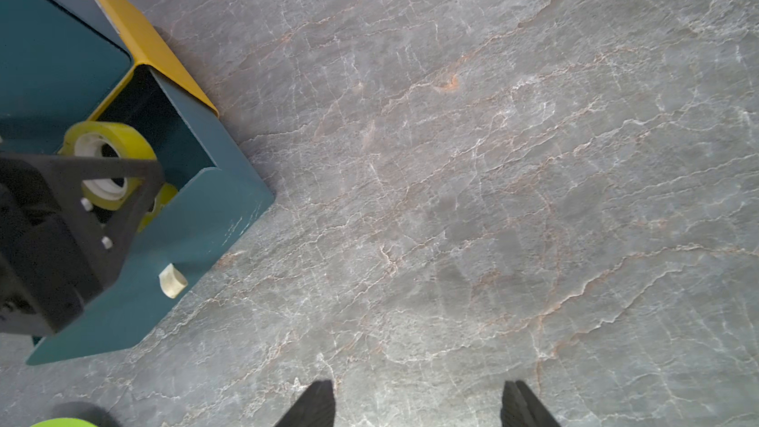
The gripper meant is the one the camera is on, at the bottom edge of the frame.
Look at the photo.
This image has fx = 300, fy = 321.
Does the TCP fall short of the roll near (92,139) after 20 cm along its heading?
no
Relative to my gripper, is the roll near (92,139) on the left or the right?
I'd say left.
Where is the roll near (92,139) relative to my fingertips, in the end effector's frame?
You'd move 17.9 cm to the left, 5.4 cm up and 10.6 cm forward.
